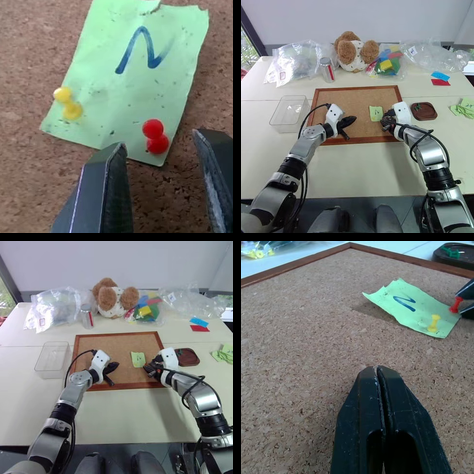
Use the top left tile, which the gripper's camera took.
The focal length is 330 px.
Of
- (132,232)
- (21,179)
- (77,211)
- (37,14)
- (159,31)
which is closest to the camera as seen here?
(77,211)

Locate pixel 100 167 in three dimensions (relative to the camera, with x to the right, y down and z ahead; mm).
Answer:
(-4, 13, 86)

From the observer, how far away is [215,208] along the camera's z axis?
7.9cm

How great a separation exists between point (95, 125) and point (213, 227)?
0.060m

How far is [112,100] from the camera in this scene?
13.7 cm

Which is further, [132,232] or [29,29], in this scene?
[29,29]

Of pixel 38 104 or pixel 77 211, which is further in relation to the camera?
pixel 38 104

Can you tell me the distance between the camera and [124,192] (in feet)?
0.310

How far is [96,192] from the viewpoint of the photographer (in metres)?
0.076

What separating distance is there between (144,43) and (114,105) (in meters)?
0.033

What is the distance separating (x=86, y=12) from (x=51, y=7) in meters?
0.020

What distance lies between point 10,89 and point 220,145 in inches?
3.93

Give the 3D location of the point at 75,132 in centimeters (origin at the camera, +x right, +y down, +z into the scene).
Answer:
(-1.6, 0.7, 13.1)

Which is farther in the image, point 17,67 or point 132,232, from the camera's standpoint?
point 17,67

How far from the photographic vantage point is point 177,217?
0.353ft

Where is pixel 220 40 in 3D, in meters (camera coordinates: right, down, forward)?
(0.046, -0.033, 0.144)

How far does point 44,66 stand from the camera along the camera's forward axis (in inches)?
6.05

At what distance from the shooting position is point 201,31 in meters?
0.144

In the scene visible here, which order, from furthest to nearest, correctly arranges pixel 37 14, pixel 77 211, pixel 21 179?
1. pixel 37 14
2. pixel 21 179
3. pixel 77 211

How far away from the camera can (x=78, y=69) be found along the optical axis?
0.149 meters

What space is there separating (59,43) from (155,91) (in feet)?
0.186

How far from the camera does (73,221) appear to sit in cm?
7.0

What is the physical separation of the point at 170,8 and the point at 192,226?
100mm
